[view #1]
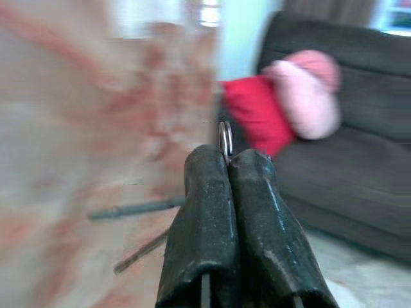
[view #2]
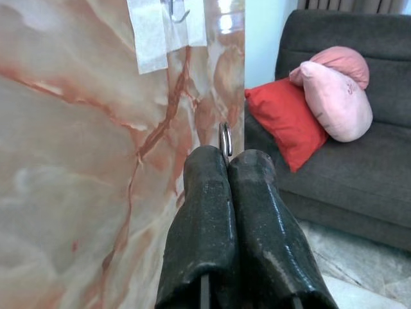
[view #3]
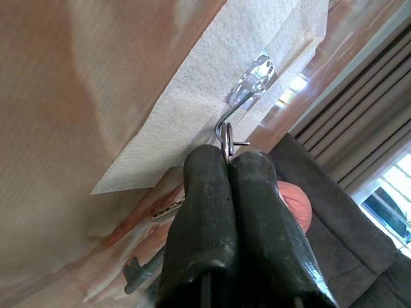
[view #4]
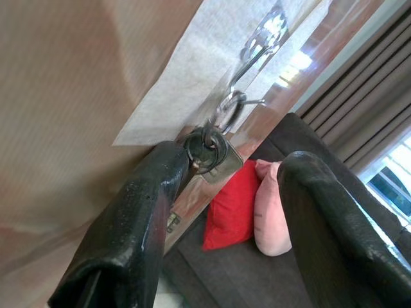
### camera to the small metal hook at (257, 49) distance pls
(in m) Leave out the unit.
0.102

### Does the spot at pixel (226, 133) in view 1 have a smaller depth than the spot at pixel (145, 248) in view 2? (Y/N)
Y.

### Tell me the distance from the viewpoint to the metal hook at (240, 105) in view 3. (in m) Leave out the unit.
0.108

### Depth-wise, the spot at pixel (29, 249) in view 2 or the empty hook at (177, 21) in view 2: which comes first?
spot at pixel (29, 249) in view 2

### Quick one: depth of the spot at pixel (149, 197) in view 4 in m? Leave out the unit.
0.073

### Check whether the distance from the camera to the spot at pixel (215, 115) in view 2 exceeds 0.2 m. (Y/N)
Y.

